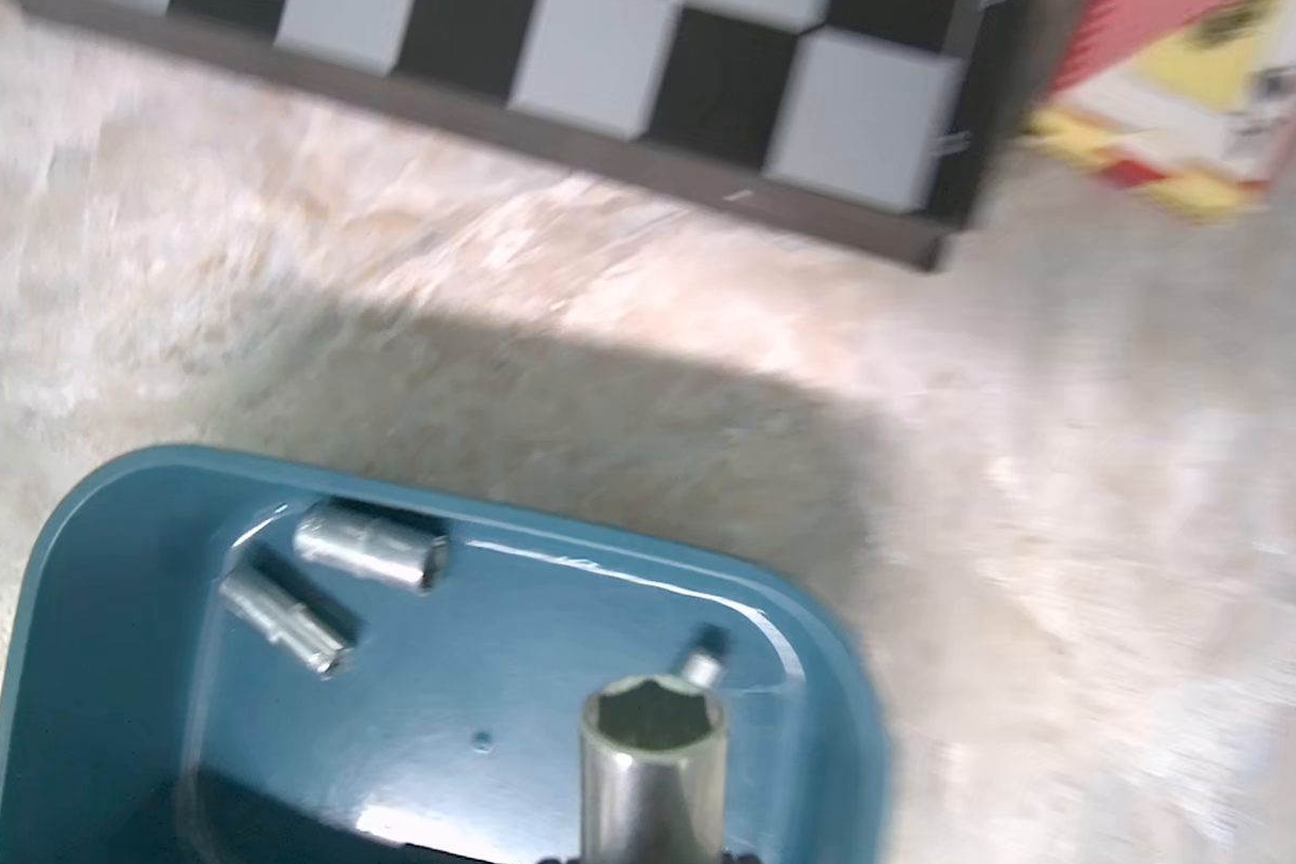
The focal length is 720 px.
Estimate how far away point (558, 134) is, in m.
0.218
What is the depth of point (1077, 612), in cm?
23.2
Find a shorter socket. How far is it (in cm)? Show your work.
Location: (260, 602)
Endpoints: (223, 579), (345, 662)
Size in pixels = sqrt((345 - 223)**2 + (662 - 579)**2) = 148 px
Actual size ~ 5.3 cm
Distance from the camera = focal length * actual size / size in pixels = 720 * 5.3 / 148 = 25.8 cm
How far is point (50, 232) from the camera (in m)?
0.263
